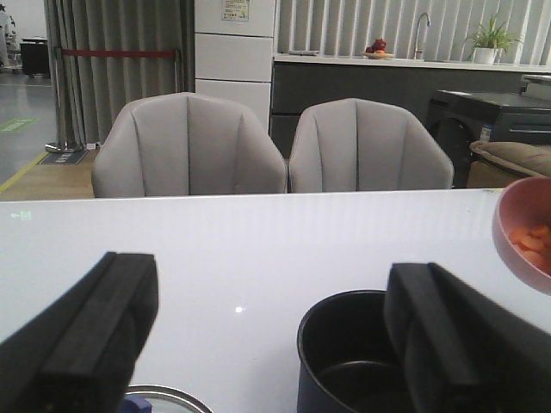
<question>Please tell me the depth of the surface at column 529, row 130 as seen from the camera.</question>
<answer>195.3 cm</answer>
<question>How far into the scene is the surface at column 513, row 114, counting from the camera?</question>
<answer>193.0 cm</answer>
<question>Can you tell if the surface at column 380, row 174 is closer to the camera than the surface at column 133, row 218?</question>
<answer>No</answer>
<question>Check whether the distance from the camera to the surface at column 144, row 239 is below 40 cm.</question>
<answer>No</answer>
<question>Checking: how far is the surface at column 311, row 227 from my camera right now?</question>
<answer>78.2 cm</answer>
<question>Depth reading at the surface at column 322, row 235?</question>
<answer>75.4 cm</answer>
